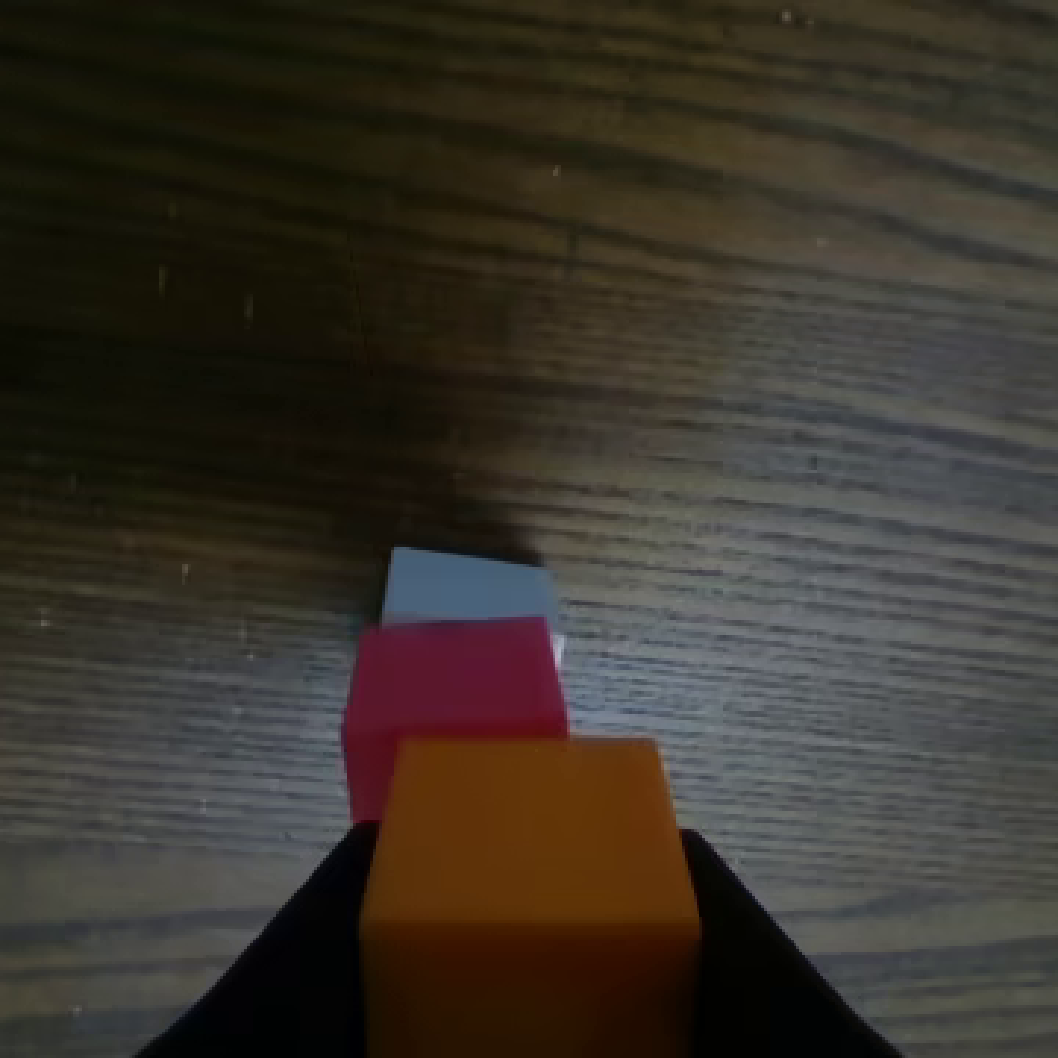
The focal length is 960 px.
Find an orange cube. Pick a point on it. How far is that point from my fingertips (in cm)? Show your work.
Where the fingertips would meet: pixel (516, 883), depth ≈ 9.6 cm
Orange cube: pixel (530, 909), depth ≈ 7.3 cm
Ahead = object depth − fingertip depth = 7.3 − 9.6 = -2.3 cm
Right of the fingertips ≈ 0.1 cm
Down from the fingertips ≈ -0.7 cm
Straight-line distance = √(ahead² + right² + down²) = √((-2.3)² + 0.1² + (-0.7)²) = 2.4 cm
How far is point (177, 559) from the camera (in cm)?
15.2
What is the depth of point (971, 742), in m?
0.175
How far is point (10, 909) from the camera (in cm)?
16.9
